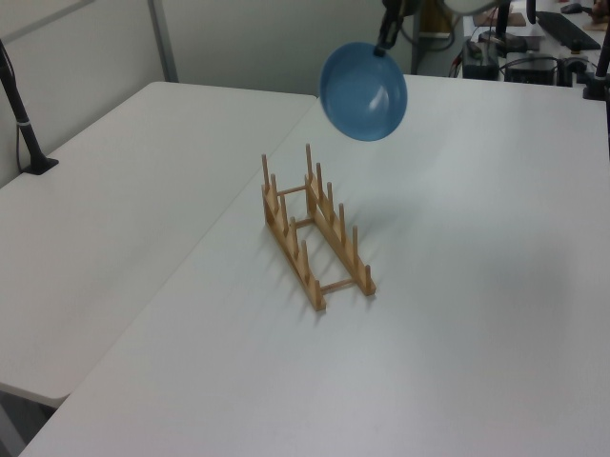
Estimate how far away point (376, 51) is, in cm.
116.3
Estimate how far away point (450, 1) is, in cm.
88.7
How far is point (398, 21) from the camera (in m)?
1.062
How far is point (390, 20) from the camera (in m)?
1.065
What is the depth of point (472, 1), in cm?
87.3
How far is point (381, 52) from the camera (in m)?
1.162
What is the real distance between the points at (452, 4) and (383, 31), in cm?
24.0
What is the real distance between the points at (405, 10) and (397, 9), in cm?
1.4
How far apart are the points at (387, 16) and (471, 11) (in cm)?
22.3
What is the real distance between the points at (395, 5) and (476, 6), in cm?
19.5
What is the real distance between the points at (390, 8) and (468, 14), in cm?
18.0
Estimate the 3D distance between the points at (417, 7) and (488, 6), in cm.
18.8
